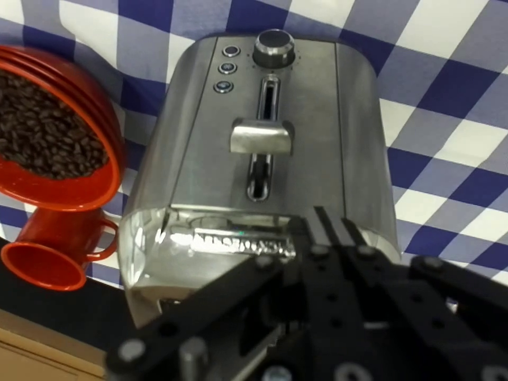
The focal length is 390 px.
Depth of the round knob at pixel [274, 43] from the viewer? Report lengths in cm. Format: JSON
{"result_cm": 24.0}
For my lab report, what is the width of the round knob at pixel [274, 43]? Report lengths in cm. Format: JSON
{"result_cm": 2.4}
